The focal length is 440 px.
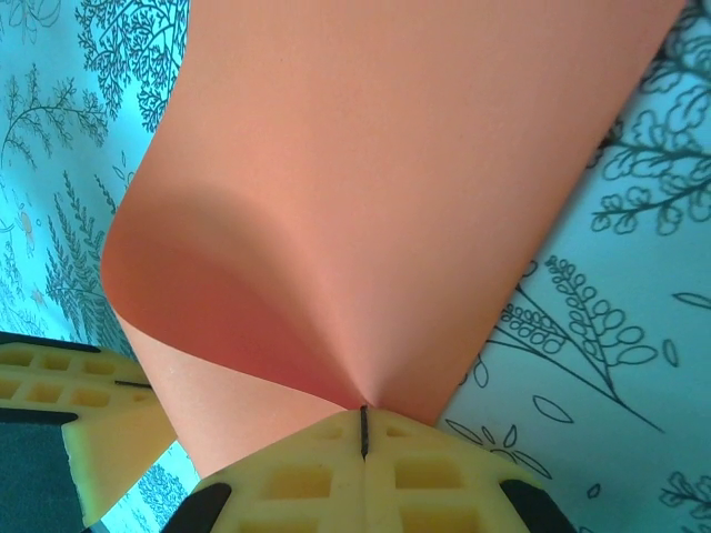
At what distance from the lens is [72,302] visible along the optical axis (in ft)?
0.675

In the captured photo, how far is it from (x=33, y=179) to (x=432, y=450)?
21.5 cm

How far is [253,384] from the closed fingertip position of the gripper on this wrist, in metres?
0.031

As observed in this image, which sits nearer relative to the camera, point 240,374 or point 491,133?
point 491,133

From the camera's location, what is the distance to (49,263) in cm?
21.3

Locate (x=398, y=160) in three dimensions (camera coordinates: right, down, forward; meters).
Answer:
(0.006, -0.017, 0.070)

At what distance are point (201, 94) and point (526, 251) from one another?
0.244 ft

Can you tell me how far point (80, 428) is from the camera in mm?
119

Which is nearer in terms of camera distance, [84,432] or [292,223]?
[292,223]

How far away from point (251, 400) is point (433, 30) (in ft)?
0.296

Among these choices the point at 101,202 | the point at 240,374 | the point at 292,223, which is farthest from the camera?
the point at 101,202

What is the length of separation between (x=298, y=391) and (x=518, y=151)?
70 millimetres

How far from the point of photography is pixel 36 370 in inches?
5.31

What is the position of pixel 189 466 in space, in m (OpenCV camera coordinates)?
(-0.066, 0.079, 0.168)

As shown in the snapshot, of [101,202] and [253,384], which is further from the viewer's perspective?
[101,202]

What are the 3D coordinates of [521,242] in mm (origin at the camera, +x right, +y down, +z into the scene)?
(25, -4, 66)

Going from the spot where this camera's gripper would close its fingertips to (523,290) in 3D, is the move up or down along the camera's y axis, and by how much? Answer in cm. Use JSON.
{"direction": "up", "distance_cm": 3.2}

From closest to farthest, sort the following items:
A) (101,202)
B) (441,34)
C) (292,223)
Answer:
(441,34) → (292,223) → (101,202)

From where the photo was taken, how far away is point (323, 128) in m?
0.077

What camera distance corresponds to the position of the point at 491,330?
73 mm

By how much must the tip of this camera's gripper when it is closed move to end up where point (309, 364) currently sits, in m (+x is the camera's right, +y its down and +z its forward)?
(-0.012, -0.014, 0.003)

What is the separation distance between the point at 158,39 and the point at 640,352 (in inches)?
4.98

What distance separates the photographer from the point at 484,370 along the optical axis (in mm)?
77

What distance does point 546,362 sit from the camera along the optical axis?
0.227ft

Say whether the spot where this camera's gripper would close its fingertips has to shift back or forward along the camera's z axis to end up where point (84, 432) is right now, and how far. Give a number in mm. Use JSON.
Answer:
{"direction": "forward", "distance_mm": 26}

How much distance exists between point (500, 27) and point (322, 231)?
44 mm

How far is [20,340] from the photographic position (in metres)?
0.147
